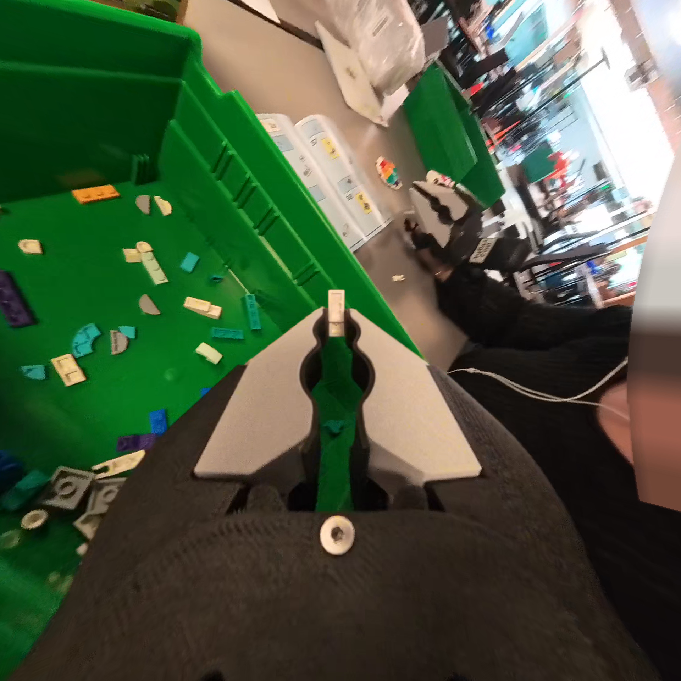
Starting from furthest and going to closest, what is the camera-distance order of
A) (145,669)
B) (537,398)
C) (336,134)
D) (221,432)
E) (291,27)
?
1. (291,27)
2. (336,134)
3. (537,398)
4. (221,432)
5. (145,669)

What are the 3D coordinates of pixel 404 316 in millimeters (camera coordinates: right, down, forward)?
(94, -34, 417)

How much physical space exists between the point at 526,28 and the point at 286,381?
7.350 m

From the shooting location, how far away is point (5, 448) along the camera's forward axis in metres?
0.134

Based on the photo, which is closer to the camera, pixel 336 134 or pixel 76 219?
pixel 76 219

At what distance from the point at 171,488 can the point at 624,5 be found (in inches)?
289.80

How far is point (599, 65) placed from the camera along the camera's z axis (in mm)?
4294

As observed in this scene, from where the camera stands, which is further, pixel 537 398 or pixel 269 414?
pixel 537 398

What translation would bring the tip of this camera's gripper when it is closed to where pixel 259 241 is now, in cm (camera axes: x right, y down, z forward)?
(-6.2, -6.0, 6.3)

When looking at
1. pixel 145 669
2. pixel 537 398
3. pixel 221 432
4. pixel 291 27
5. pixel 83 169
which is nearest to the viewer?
pixel 145 669

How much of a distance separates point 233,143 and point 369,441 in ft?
0.676

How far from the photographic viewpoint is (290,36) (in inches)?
17.60

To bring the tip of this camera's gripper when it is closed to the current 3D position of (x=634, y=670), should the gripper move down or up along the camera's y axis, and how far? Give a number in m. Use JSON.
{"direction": "down", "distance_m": 0.061}

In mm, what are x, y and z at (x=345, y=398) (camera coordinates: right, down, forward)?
(5, 56, 273)

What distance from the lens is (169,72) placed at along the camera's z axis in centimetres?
16.7

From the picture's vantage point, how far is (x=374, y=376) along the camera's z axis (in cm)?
9.2

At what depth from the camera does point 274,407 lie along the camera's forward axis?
0.262 ft

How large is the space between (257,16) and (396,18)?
295 millimetres

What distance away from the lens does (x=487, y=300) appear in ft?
1.744

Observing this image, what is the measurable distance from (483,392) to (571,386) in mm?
91

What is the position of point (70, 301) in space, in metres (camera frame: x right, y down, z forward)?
(-0.158, -0.023, 0.167)

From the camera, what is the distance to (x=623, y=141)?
432.1 centimetres

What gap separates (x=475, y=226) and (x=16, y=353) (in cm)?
50.1

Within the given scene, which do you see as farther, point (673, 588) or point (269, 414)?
point (673, 588)

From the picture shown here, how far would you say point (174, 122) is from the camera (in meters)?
0.193

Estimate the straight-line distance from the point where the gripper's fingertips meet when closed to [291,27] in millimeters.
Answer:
574

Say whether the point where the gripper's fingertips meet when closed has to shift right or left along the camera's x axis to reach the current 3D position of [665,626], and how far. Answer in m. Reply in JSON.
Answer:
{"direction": "right", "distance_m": 0.216}
